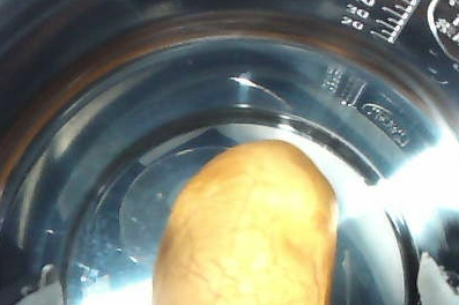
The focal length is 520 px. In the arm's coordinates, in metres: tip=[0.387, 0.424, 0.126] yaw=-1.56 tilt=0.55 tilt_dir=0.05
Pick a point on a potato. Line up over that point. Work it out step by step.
Potato: at (242, 292)
Spot straight below the gripper: (244, 281)
Error right in the image ≈ -0.001 m
Error up in the image ≈ -0.003 m
Image right, in the arm's axes = (cos(yaw), sin(yaw)) = (cos(-1.56), sin(-1.56)) = (0.011, -1.000)
Image up, in the arm's axes = (-sin(yaw), cos(yaw)) = (1.000, 0.011)
Move = error right × image right + error up × image up = -0.001 × (0.011, -1.000) + (-0.003) × (1.000, 0.011) = (-0.003, 0.001) m
New position = tip + move = (0.387, 0.424) + (-0.003, 0.001) = (0.384, 0.425) m
Distance to move = √((-0.003)² + 0.001²) = 0.003 m
Lined up before moving (within 0.02 m)? 0.003 < 0.02, so yes
